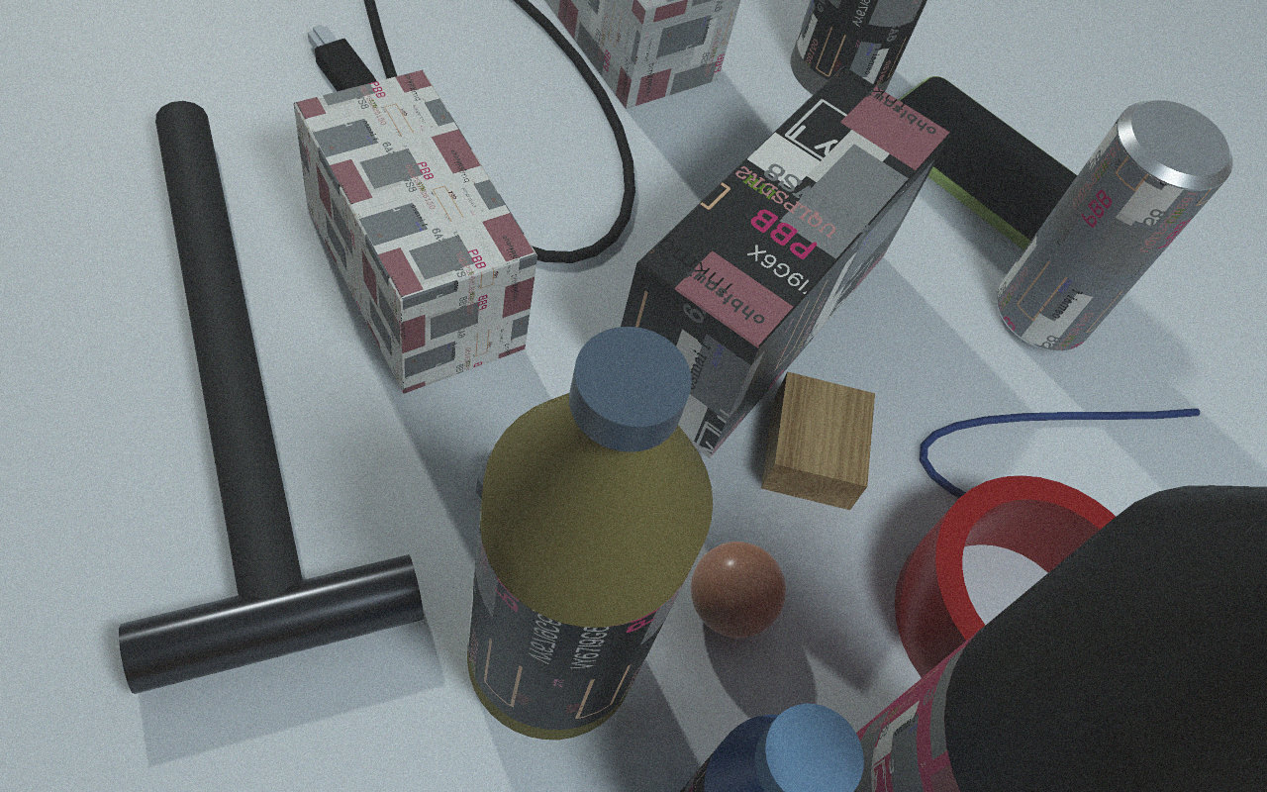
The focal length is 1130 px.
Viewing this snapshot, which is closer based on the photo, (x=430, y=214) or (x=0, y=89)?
(x=430, y=214)

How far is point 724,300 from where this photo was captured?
1.501 feet

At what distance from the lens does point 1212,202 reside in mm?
675

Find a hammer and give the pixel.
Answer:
(243, 468)

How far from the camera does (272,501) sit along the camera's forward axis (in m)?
0.457

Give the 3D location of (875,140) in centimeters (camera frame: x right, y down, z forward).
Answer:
(11.2, -11.8, 52.1)

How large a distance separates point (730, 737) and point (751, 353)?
15.5 centimetres

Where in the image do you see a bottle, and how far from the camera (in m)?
(586, 538), 0.310 m

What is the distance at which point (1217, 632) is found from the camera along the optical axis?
22.4 cm

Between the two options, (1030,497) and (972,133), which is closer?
(1030,497)

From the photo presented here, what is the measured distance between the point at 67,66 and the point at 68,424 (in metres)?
0.219

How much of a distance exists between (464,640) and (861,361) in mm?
244

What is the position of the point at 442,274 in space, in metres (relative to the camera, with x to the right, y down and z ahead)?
(-0.079, -0.050, 0.467)

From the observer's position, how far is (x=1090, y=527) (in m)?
0.486

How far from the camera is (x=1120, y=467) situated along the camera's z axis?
1.842 feet

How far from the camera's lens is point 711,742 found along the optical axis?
45.7cm

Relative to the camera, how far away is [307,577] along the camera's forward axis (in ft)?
1.532

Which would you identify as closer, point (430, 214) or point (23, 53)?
point (430, 214)

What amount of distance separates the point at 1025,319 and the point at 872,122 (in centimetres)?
13.7
